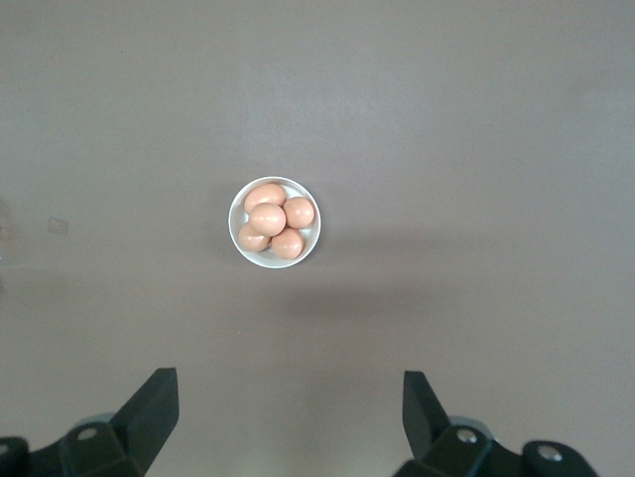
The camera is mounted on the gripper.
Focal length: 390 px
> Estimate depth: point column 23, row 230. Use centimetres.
It's roughly 55.7 cm from the lens.
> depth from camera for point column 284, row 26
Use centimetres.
It's about 49.6 cm away.
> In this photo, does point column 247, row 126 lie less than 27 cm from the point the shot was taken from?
No
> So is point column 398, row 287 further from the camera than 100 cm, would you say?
No
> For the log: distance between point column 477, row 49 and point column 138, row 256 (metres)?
That's roughly 0.546 m.
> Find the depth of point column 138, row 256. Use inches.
Roughly 21.9 in.
